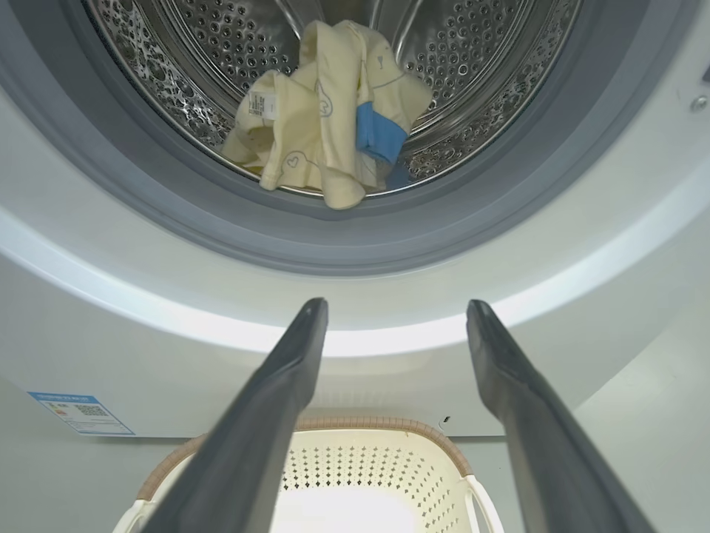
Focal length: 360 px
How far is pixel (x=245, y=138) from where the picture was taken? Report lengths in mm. 309 mm.
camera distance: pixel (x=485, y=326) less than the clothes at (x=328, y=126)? Yes.
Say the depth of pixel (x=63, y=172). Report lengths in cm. 21.1 cm.
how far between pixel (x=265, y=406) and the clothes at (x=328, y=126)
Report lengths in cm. 22.0 cm.
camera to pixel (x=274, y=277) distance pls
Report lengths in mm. 274 mm.
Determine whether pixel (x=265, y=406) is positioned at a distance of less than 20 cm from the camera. Yes.
